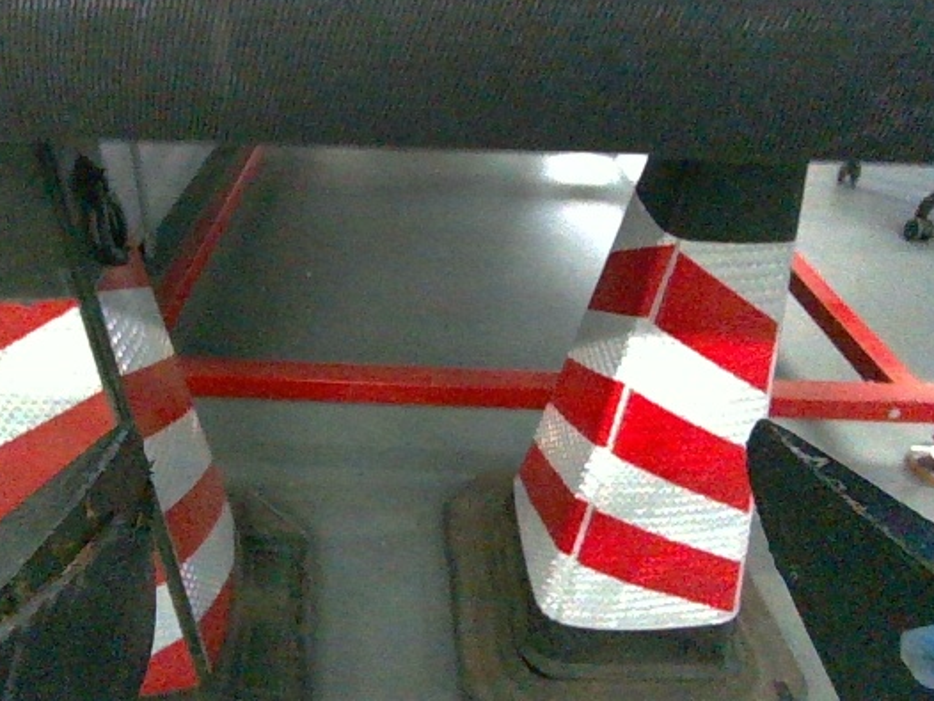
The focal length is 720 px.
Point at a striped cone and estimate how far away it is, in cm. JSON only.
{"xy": [633, 501], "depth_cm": 64.2}
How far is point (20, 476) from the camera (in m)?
0.511
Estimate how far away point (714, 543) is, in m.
0.666
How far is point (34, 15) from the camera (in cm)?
14.6
